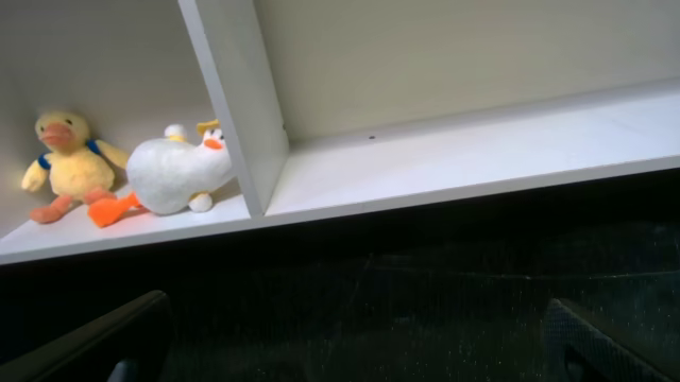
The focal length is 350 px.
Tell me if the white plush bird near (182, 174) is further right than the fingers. Nope.
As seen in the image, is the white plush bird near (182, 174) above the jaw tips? Yep.
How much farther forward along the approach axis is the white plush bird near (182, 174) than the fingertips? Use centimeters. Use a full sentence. The forward offset of the white plush bird near (182, 174) from the gripper's fingertips along the approach axis is 22.6 cm.
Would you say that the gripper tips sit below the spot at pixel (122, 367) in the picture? Nope.
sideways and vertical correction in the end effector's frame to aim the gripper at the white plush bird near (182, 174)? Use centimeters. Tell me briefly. Move the gripper 15.2 cm left and 6.3 cm down.
